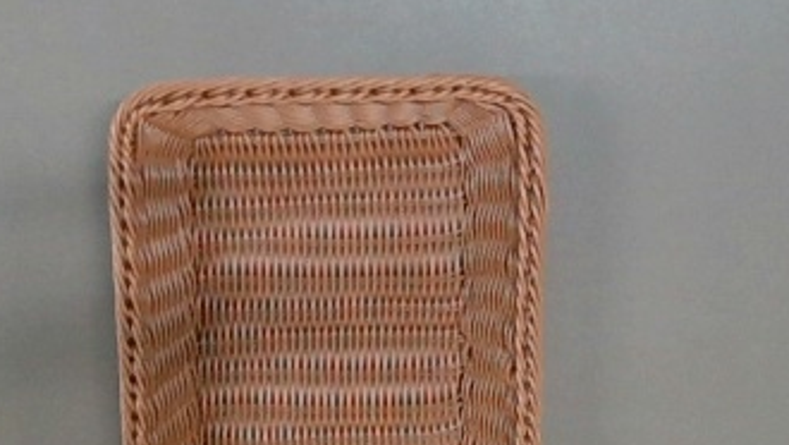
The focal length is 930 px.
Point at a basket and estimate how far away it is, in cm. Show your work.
Location: (326, 238)
Edge pixels: (122, 363), (538, 358)
Apparent span = √((538 − 122)² + (363 − 358)²) = 416 px
Real span ≈ 24.3 cm
Depth = focal length × real span ÷ apparent span = 930 × 24.3 ÷ 416 = 54.3 cm
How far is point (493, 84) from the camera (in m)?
0.51
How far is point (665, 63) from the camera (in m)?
0.57
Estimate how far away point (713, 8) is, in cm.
56.6
